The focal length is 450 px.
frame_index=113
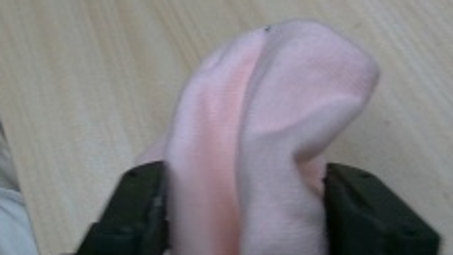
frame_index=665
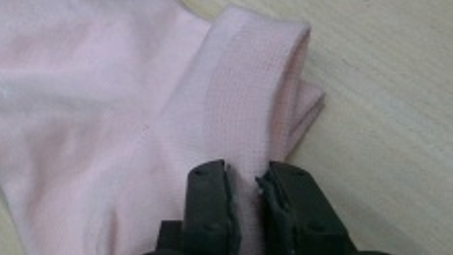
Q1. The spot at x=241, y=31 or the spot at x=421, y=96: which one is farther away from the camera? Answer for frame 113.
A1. the spot at x=241, y=31

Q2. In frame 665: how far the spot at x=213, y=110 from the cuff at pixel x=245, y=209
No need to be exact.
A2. ~24 mm

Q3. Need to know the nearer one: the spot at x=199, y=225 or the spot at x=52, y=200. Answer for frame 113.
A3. the spot at x=199, y=225

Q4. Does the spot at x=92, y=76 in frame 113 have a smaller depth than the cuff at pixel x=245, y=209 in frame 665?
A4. no

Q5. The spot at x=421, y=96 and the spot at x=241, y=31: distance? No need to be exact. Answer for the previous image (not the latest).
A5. ~64 mm

